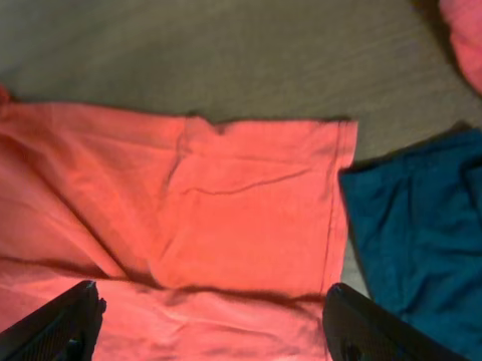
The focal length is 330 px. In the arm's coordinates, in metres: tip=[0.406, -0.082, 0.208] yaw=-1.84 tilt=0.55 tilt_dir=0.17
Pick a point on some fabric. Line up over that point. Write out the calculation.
Fabric: at (50, 191)
Going straight down, the gripper lands at: (271, 231)
Error right in the picture ≈ -0.248 m
Error up in the picture ≈ 0.038 m
Picture right, in the arm's axes = (cos(yaw), sin(yaw)) = (cos(-1.84), sin(-1.84)) = (-0.266, -0.964)
Picture up, in the arm's axes = (-sin(yaw), cos(yaw)) = (0.964, -0.266)
Move = error right × picture right + error up × picture up = -0.248 × (-0.266, -0.964) + 0.038 × (0.964, -0.266) = (0.103, 0.229) m
Target = tip + move = (0.406, -0.082) + (0.103, 0.229) = (0.509, 0.147) m
Distance to move = √(0.103² + 0.229²) = 0.251 m
Lined up before the move (within 0.02 m)? 0.251 ≥ 0.02, so no
